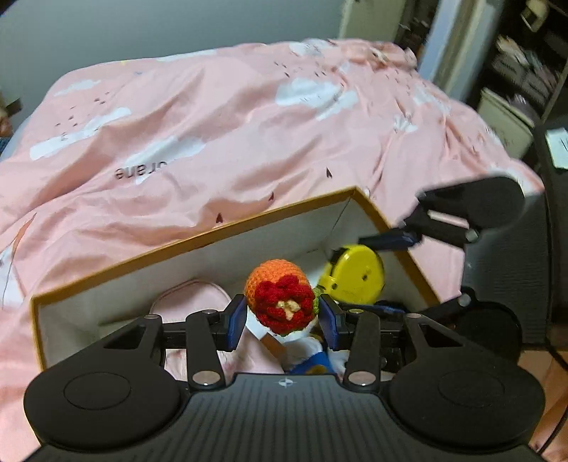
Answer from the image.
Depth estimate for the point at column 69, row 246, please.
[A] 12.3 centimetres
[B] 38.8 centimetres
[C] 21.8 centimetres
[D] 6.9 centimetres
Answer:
C
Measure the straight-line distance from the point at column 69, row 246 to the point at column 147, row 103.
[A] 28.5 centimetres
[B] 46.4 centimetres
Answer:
A
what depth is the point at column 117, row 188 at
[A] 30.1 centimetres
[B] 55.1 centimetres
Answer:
A
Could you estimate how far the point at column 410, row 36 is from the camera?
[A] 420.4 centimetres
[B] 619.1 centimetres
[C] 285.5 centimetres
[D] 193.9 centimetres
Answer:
C
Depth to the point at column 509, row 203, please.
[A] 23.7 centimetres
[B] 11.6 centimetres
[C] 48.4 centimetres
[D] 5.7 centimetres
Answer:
B
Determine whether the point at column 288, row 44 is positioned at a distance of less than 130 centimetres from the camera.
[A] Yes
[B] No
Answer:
A
